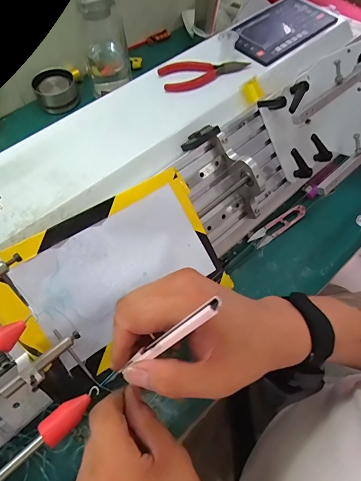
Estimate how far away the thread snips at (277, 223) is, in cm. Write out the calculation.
Edges: (252, 244), (305, 207)
Physical span across the view ~ 9.2 cm
Span in pixels = sqrt((305 - 252)**2 + (244 - 207)**2) = 65 px
Focal length ~ 330 px
Depth = focal length * physical span / span in pixels = 330 * 9.2 / 65 = 46.7 cm
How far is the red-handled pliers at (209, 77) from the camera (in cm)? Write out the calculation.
Edges: (158, 75), (250, 63)
Physical span across the view ~ 12.4 cm
Span in pixels = sqrt((250 - 158)**2 + (75 - 63)**2) = 93 px
Depth = focal length * physical span / span in pixels = 330 * 12.4 / 93 = 44.0 cm
